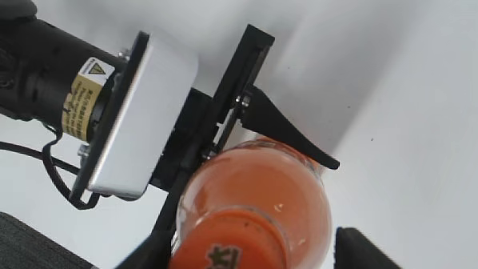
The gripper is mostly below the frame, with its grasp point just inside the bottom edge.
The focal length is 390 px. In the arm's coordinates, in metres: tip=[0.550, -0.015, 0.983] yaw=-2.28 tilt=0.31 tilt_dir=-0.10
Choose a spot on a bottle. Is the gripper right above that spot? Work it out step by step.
Bottle: pixel (252, 219)
Where the gripper would land: (253, 260)
Gap right in the image ≈ 0.003 m
Gap up in the image ≈ 0.017 m
Image right, in the arm's axes = (cos(yaw), sin(yaw)) = (cos(-2.28), sin(-2.28)) = (-0.651, -0.759)
Image up, in the arm's axes = (-sin(yaw), cos(yaw)) = (0.759, -0.651)
Move = gap right × image right + gap up × image up = 0.003 × (-0.651, -0.759) + 0.017 × (0.759, -0.651) = (0.011, -0.013) m
Goal = tip + move = (0.550, -0.015) + (0.011, -0.013) = (0.561, -0.028) m
Length of the move = √(0.011² + (-0.013)²) = 0.017 m
Lined up (within 0.02 m)? 0.017 < 0.02, so yes
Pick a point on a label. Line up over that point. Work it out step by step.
Label: pixel (89, 82)
Where the gripper would land: (253, 260)
Gap right in the image ≈ -0.110 m
Gap up in the image ≈ 0.061 m
Image right, in the arm's axes = (cos(yaw), sin(yaw)) = (cos(-2.28), sin(-2.28)) = (-0.651, -0.759)
Image up, in the arm's axes = (-sin(yaw), cos(yaw)) = (0.759, -0.651)
Move = gap right × image right + gap up × image up = -0.110 × (-0.651, -0.759) + 0.061 × (0.759, -0.651) = (0.118, 0.044) m
Goal = tip + move = (0.550, -0.015) + (0.118, 0.044) = (0.668, 0.029) m
Length of the move = √(0.118² + 0.044²) = 0.126 m
Lined up to begin with (within 0.02 m)? 0.126 ≥ 0.02, so no
